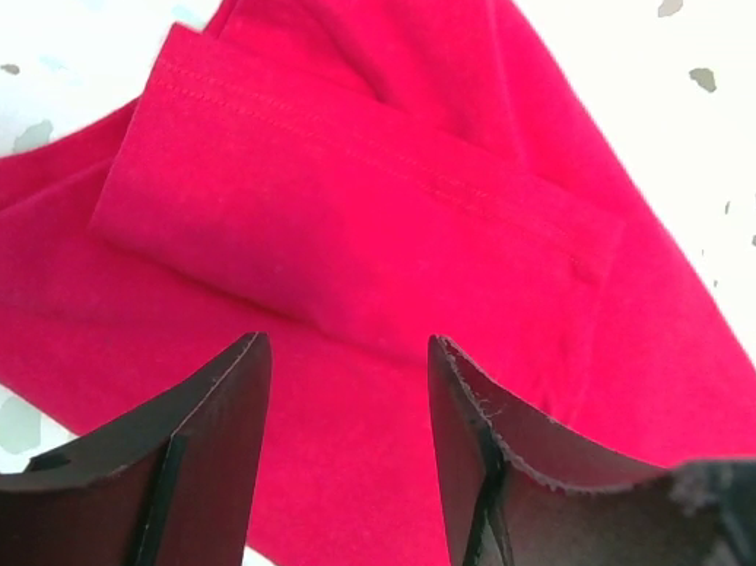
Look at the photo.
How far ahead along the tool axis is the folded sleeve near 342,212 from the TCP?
6.3 cm

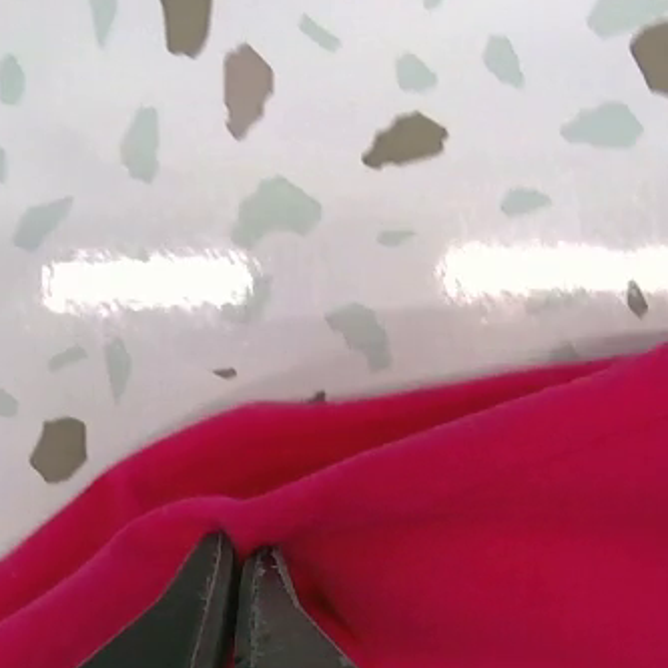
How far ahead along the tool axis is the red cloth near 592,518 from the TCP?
2.5 cm

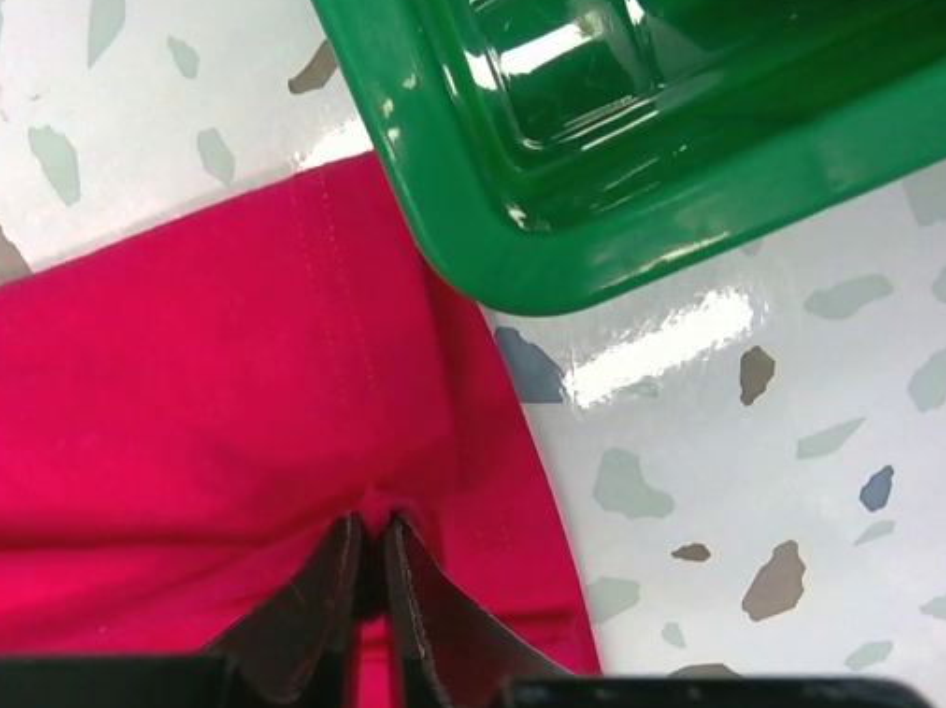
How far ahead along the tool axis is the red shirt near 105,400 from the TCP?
4.0 cm

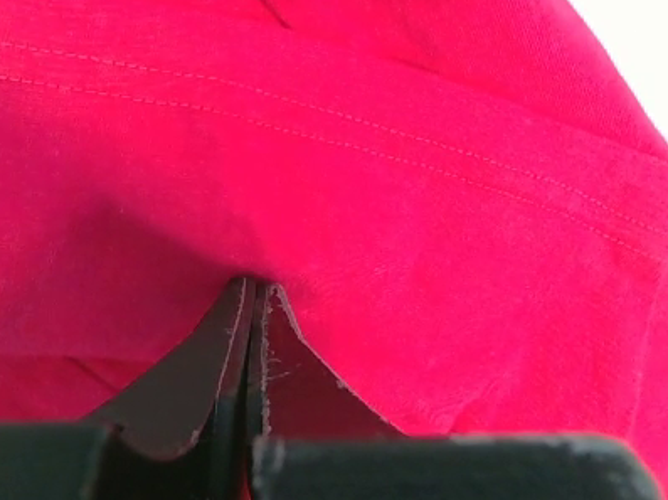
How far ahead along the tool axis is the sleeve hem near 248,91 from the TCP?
2.9 cm

